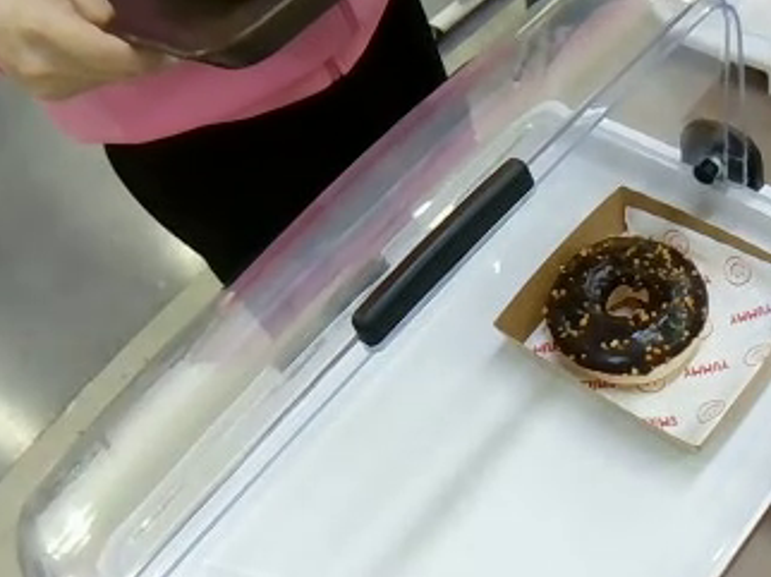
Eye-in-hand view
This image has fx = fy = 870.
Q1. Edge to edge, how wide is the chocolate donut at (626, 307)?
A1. 8.9 centimeters

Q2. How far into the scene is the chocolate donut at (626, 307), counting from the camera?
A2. 49.3 centimeters

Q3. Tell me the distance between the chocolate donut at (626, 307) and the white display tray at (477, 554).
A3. 16.2 centimeters

